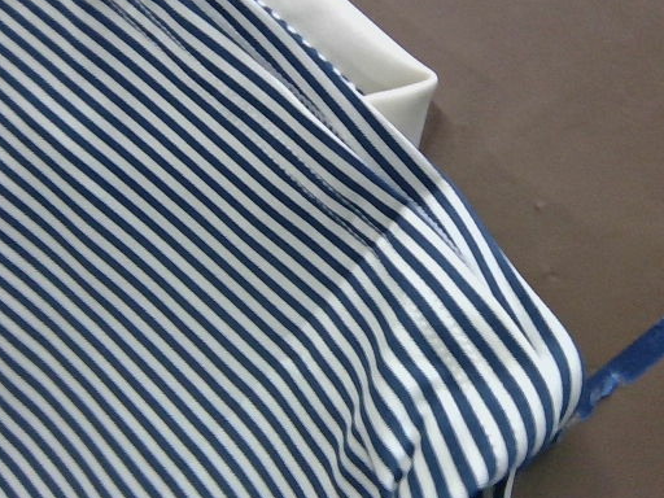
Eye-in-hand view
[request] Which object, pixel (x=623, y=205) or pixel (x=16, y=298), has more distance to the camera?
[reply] pixel (x=16, y=298)
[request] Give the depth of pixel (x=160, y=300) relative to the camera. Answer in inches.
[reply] 9 inches
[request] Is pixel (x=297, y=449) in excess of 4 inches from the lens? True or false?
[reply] true
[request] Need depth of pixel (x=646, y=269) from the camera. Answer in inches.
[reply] 8 inches
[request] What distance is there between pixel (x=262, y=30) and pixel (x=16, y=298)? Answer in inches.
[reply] 5 inches
